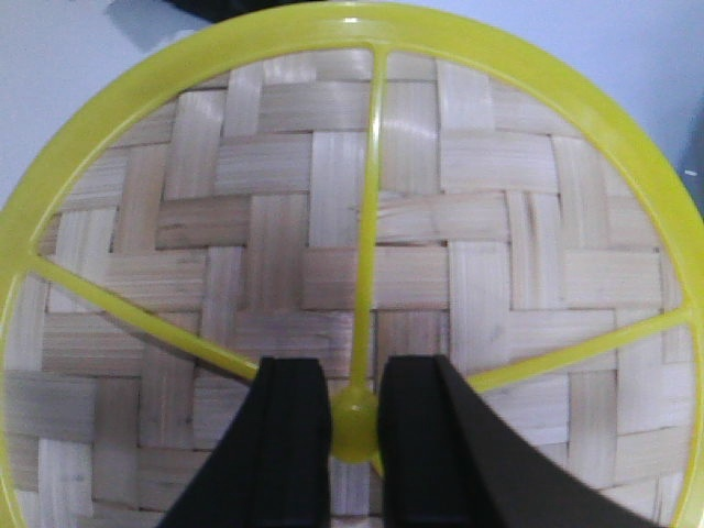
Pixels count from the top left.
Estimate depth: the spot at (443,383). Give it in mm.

approx. 100 mm

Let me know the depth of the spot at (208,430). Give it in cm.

approx. 12.8 cm

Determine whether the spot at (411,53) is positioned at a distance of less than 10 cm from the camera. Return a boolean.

false

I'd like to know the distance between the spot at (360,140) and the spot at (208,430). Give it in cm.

approx. 8.0 cm

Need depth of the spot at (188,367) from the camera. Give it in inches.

approx. 5.1 in

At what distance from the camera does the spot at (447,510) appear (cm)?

approx. 7.6 cm

